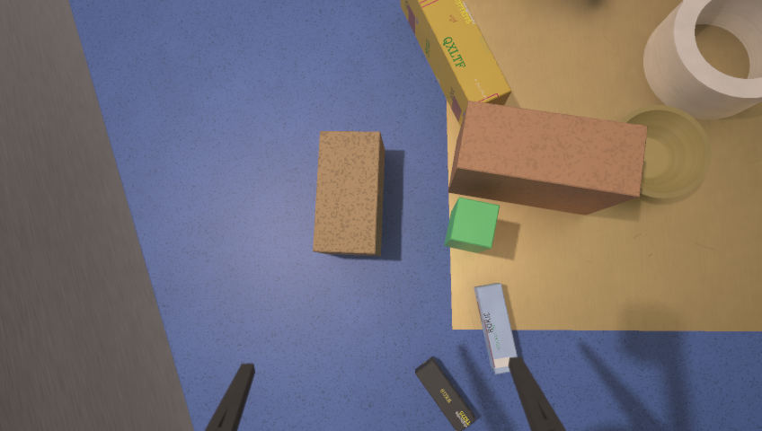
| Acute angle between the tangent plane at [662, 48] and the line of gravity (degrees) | 0° |
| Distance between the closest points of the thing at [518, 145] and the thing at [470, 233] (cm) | 1.7 centimeters |
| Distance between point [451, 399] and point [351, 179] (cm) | 20.0 centimeters |
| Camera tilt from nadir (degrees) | 9° |
